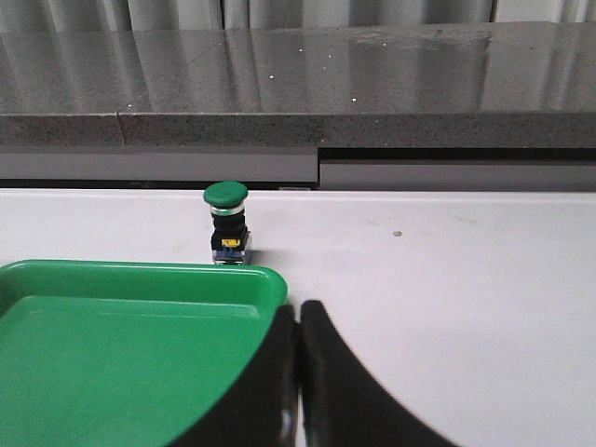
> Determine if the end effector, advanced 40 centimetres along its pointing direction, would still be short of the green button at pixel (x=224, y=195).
No
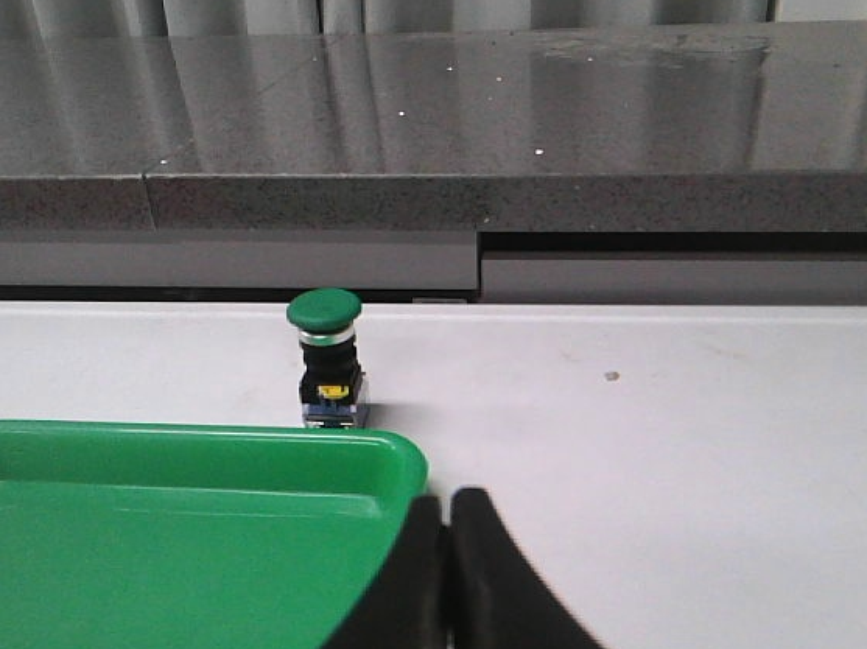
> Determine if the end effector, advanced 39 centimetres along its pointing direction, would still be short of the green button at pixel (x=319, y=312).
No
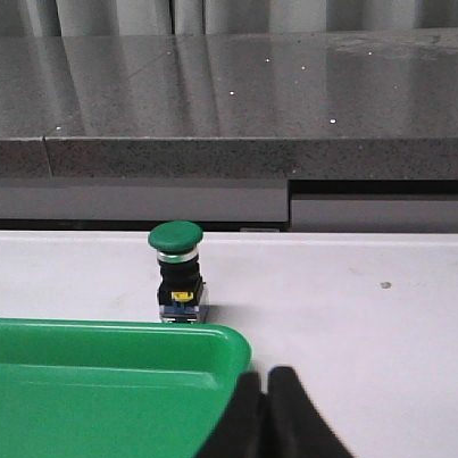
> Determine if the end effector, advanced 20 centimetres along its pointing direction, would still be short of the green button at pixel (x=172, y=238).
Yes
